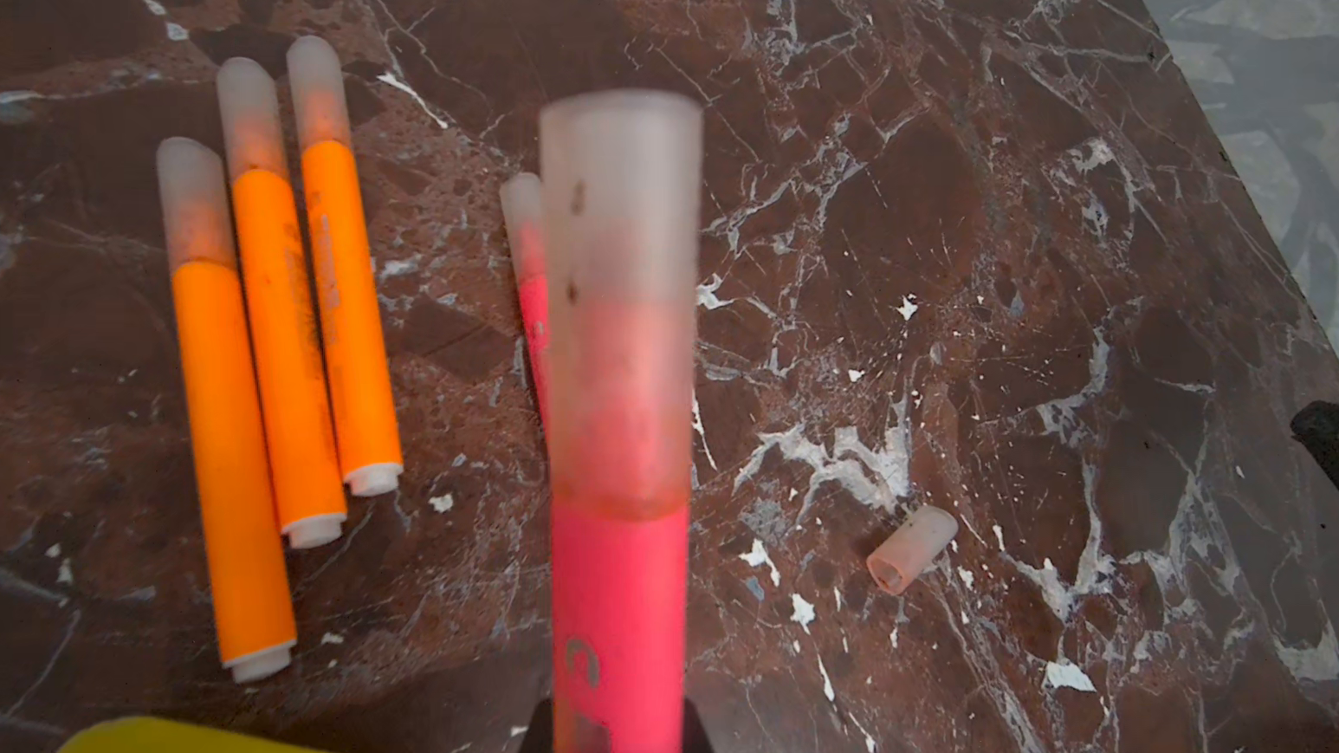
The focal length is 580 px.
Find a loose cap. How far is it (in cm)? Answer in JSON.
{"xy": [911, 548], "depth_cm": 21.4}
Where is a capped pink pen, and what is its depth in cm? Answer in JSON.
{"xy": [619, 604], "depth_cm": 6.3}
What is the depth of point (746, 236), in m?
0.24
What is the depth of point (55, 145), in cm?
15.9
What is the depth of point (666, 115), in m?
0.06
